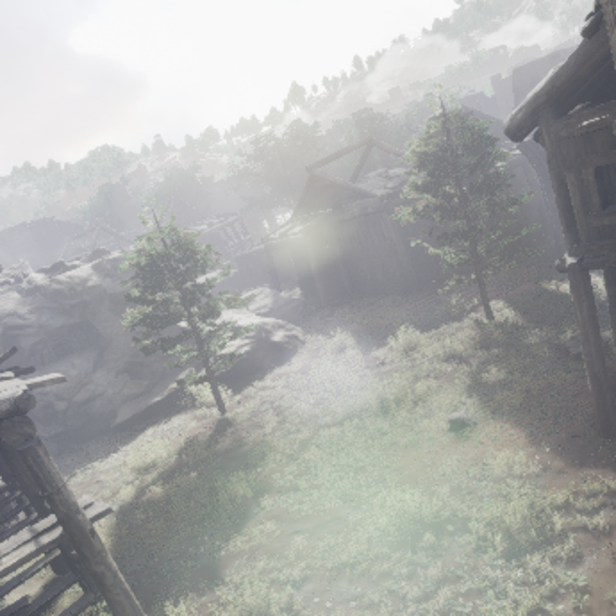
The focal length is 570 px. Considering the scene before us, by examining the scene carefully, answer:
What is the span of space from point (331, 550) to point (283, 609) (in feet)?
5.61

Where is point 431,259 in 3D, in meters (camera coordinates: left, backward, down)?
(-6.82, -31.31, -2.68)

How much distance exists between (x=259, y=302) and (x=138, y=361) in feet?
30.2

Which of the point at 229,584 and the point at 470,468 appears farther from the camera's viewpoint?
the point at 470,468

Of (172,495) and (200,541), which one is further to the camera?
(172,495)

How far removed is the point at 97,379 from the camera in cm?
2460

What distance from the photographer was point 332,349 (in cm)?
2551

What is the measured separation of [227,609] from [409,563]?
3747 mm

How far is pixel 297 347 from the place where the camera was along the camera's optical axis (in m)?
26.9

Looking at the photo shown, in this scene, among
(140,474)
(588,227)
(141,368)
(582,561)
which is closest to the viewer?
(582,561)

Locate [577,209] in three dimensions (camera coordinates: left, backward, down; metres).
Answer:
(-5.65, -11.82, -2.06)

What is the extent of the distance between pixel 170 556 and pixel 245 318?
16235 mm

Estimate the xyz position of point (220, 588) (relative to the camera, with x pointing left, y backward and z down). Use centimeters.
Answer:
(184, -1223, 592)

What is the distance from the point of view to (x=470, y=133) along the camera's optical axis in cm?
2117

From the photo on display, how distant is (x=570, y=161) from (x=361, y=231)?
20.5m

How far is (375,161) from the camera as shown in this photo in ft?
175

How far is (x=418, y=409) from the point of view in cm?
1734

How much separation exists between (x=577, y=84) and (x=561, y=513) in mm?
8756

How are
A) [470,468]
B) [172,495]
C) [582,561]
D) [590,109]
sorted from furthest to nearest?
[172,495] > [470,468] > [590,109] > [582,561]

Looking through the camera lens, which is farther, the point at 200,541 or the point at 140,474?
the point at 140,474

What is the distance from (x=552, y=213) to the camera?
2738 cm

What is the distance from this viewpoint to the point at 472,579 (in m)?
10.4

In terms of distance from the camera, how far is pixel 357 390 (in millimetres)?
20296
